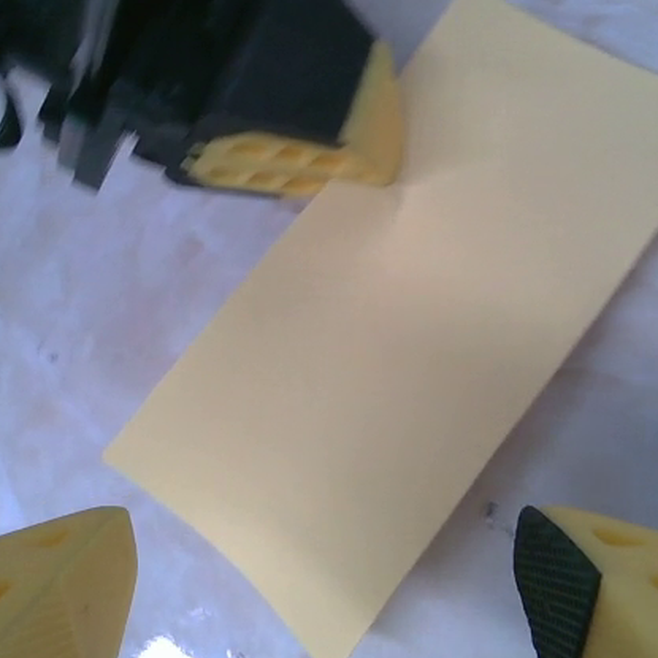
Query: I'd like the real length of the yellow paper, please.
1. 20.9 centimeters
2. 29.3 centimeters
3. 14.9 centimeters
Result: 1. 20.9 centimeters
